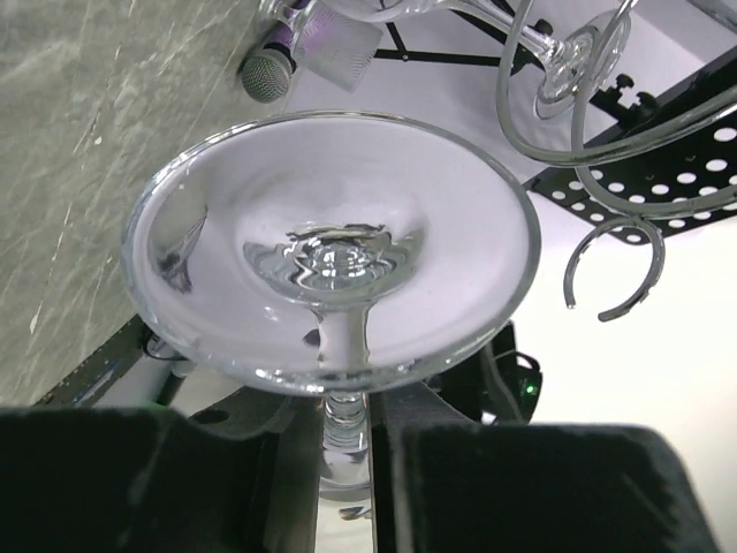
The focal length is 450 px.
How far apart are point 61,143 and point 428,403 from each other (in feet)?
0.857

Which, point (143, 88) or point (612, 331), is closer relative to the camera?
point (143, 88)

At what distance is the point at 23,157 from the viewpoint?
0.222 m

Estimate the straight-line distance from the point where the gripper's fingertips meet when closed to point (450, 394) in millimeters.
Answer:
244

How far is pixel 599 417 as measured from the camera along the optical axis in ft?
3.552

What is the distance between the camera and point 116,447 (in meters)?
0.033

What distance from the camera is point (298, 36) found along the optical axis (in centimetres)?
45.4

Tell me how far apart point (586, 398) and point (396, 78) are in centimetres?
83.0

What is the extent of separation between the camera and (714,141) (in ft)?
1.900

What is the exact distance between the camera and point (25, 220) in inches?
9.81

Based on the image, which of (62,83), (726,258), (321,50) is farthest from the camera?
(726,258)

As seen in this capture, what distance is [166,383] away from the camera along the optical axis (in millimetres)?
1030

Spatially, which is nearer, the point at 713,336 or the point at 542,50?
the point at 542,50

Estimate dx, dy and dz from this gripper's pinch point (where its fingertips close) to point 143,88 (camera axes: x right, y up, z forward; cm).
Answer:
(-14.4, 14.6, 15.0)

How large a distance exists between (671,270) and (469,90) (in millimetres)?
544

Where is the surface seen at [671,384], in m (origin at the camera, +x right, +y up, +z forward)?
(0.707, -0.243, 1.034)

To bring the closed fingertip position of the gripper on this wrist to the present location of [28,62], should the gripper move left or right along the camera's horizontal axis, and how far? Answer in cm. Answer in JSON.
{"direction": "left", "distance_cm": 14.2}

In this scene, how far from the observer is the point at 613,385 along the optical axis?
103.8 cm

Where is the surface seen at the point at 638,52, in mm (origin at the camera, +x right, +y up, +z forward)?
(438, 366, 719)

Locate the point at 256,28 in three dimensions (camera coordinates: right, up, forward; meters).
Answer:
(-0.111, 0.253, 0.450)

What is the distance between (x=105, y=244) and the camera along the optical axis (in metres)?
0.366

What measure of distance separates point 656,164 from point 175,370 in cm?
100.6

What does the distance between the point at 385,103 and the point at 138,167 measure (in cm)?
59.1

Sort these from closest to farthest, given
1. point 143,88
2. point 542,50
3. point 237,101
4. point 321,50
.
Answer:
point 542,50 → point 143,88 → point 321,50 → point 237,101

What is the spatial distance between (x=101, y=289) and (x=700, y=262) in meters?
1.032

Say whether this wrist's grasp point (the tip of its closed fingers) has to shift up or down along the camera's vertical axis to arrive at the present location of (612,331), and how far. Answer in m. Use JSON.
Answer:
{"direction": "down", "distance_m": 0.095}

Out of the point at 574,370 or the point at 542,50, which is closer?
the point at 542,50
